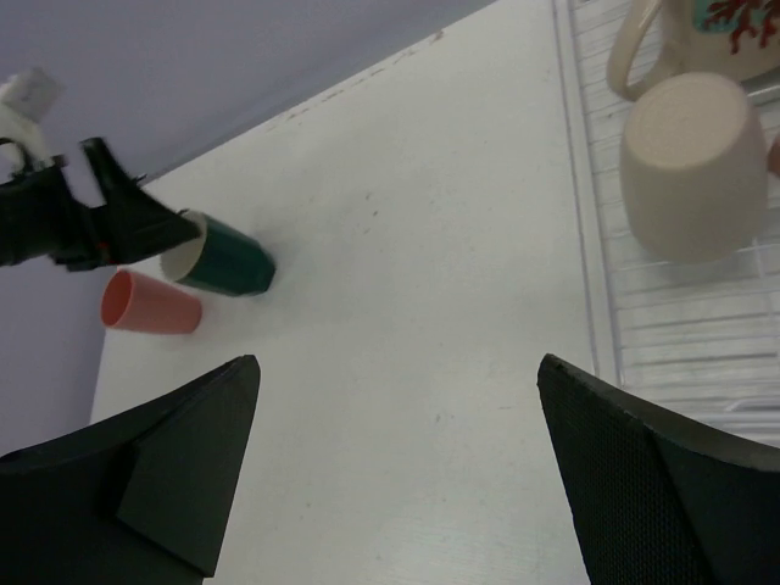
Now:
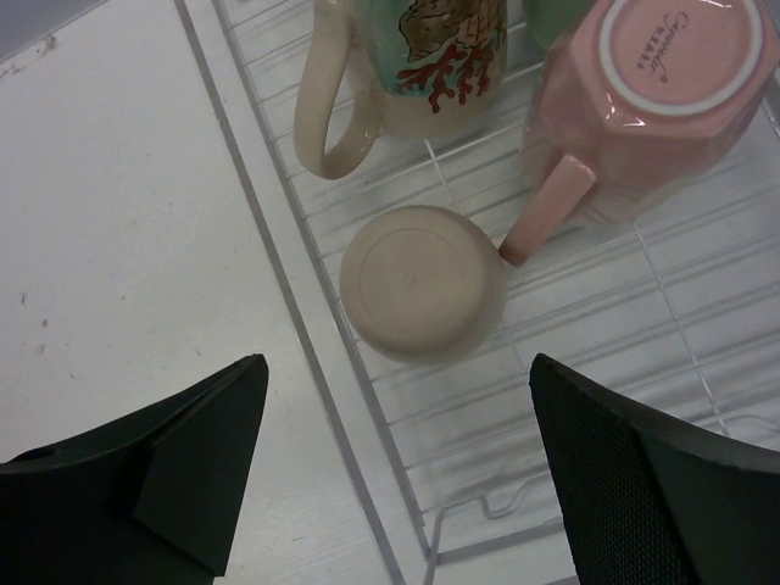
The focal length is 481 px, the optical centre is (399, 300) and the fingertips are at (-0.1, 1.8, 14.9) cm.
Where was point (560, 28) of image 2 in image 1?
out of view
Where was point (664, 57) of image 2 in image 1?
out of view
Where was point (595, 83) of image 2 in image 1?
out of view
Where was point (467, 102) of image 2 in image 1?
[767, 46]
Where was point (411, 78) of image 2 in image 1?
[720, 11]
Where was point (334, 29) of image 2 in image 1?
out of view
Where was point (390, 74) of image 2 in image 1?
[702, 8]
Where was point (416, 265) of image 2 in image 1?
[691, 104]
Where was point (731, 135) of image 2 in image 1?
out of view
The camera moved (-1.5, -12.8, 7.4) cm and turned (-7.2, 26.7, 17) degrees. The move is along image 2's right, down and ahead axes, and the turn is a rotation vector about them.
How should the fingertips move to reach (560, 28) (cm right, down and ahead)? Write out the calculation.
In image 1: out of view, so can't triangulate
Estimated depth: about 24.0 cm
Right of the camera = (x - centre x) * depth / focal length = (560 - 399) * 24.0 / 481 = 8.0 cm
Down from the camera = (y - centre y) * depth / focal length = (28 - 300) * 24.0 / 481 = -13.6 cm
Offset = (right, down, depth) - fingertips = (8.0, -13.6, 24.0) - (-0.1, 1.8, 14.9) = (8.1, -15.4, 9.1) cm
If I closed now, would that point be between the fingertips? no
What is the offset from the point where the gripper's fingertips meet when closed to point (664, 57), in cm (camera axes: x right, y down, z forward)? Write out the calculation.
In image 1: out of view, so can't triangulate
Estimated depth: about 15.0 cm
Right of the camera: about 8.4 cm
Down from the camera: about -7.7 cm
Offset = (right, down, depth) - fingertips = (8.4, -7.7, 15.0) - (-0.1, 1.8, 14.9) = (8.5, -9.5, 0.1) cm
If I closed now, would that point be between the fingertips? no
